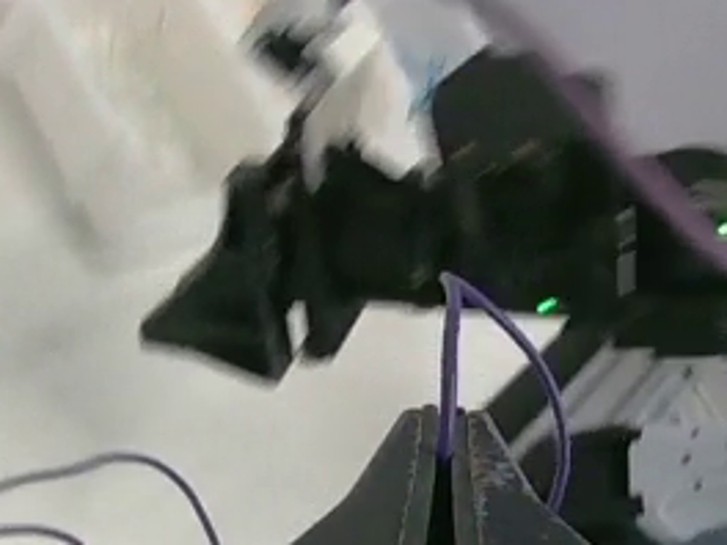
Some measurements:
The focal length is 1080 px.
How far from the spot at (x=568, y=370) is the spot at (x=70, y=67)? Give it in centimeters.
45.1 cm

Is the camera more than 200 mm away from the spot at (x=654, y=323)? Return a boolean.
true

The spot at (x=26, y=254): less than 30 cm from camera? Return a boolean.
false

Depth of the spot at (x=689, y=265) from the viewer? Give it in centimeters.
40.7 cm

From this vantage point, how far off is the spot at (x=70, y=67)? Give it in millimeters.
655 mm

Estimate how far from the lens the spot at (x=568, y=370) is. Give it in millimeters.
874 mm

